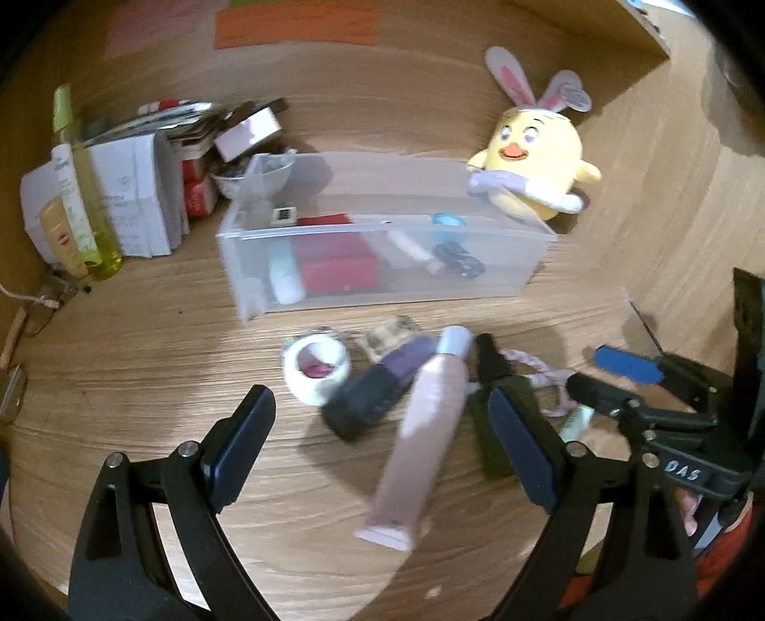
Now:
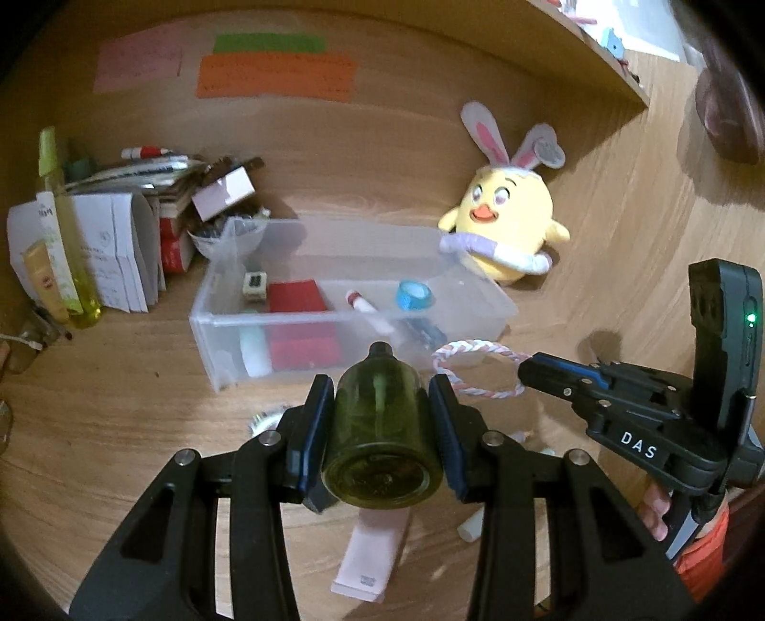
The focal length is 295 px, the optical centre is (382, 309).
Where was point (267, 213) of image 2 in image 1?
[293, 151]
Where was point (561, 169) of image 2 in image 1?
[588, 113]
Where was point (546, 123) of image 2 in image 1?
[571, 69]
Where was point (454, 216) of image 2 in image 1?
[484, 156]
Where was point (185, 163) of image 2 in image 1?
[208, 105]
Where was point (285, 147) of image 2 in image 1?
[308, 90]
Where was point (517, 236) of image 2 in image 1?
[548, 173]
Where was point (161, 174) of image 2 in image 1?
[183, 116]
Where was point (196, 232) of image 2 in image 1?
[220, 174]
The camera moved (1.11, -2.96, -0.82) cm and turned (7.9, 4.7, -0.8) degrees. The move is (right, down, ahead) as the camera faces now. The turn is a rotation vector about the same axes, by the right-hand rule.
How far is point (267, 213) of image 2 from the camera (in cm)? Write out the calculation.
In image 1: (293, 151)
Lens distortion: too large to triangulate
Depth: about 33.4 cm
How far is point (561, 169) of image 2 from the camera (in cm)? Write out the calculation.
In image 1: (588, 113)
Lens distortion: too large to triangulate
Depth: about 36.2 cm
